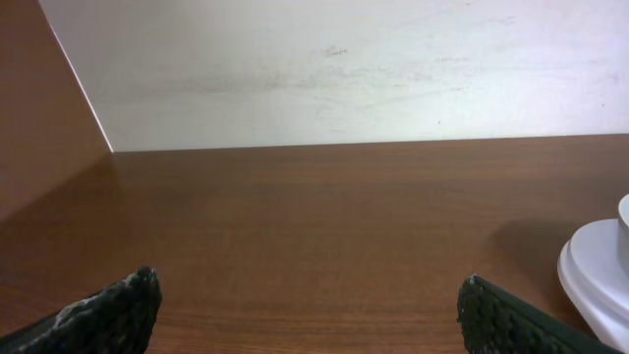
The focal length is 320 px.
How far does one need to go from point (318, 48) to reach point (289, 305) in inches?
16.82

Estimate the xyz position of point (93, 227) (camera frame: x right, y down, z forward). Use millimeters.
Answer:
(-319, 71, 455)

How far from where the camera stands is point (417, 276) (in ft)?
1.048

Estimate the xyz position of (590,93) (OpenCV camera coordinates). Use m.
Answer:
(0.462, -0.141, 0.531)

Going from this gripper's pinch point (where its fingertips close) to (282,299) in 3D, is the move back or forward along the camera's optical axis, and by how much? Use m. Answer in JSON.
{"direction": "forward", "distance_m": 0.216}

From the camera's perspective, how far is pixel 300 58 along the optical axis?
1.853 ft

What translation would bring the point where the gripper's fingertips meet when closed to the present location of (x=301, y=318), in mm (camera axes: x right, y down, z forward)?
(-12, 94, 195)

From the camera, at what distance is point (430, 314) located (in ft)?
0.919

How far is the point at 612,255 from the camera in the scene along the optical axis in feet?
0.856

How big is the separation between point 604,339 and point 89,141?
837 millimetres

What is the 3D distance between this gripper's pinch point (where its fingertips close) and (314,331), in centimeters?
20.8

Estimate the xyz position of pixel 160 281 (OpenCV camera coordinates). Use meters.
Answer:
(-0.170, 0.114, 0.348)

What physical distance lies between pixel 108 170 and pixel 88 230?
0.713 ft

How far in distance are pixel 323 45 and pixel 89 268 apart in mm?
473

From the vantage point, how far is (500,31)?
50.4 cm

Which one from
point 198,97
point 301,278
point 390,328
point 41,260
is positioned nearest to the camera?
point 390,328

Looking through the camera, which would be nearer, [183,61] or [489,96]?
[489,96]

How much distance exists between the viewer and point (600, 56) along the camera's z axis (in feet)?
1.650

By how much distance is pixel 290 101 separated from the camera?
606 mm

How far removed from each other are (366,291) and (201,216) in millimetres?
258

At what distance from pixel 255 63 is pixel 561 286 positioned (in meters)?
0.540

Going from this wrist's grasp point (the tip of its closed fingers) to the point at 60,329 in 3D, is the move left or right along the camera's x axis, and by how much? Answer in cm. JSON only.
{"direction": "left", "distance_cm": 4.7}

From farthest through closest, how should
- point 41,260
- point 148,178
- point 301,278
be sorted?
point 148,178 > point 41,260 > point 301,278

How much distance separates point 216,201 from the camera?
19.05 inches

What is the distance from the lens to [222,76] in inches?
23.58

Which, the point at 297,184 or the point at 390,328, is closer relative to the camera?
the point at 390,328
